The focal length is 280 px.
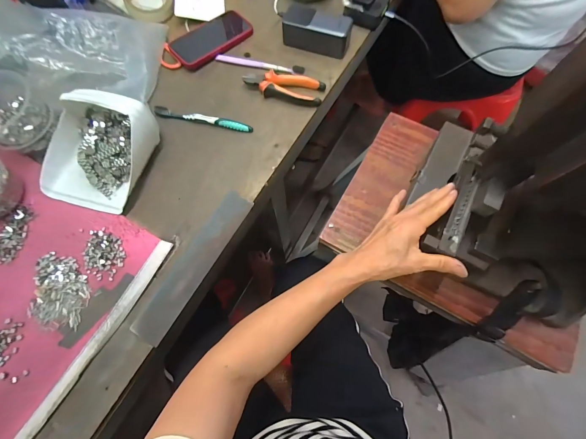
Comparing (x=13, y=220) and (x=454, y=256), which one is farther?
(x=13, y=220)

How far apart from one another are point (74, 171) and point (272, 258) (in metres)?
0.642

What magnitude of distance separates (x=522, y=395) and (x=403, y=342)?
2.183ft

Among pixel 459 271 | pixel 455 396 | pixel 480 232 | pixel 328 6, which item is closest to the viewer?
pixel 459 271

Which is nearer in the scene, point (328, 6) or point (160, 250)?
point (160, 250)

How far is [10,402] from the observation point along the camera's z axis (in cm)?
36.8

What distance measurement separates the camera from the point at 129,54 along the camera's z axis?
52.2 cm

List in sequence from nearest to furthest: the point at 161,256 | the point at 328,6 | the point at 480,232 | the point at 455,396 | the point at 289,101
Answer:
the point at 480,232, the point at 161,256, the point at 289,101, the point at 328,6, the point at 455,396

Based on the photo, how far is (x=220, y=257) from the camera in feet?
1.409

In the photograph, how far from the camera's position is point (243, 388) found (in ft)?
1.041

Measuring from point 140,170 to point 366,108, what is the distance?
1.008 m

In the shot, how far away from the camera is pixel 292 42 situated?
0.564 m

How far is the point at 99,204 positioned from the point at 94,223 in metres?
0.030

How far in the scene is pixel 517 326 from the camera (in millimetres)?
418

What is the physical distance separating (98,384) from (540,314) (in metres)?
0.599

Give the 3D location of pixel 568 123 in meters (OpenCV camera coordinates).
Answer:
(0.222, -0.077, 0.225)

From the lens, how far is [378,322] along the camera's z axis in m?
1.053

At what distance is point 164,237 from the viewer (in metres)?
0.434

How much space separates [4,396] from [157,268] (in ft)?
0.805

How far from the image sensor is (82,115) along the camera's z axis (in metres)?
0.468

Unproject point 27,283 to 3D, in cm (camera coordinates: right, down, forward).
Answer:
(-39.5, 9.6, 41.4)

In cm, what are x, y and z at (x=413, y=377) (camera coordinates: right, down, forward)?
(41.8, 55.0, 97.0)

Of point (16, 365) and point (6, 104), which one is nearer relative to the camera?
point (16, 365)
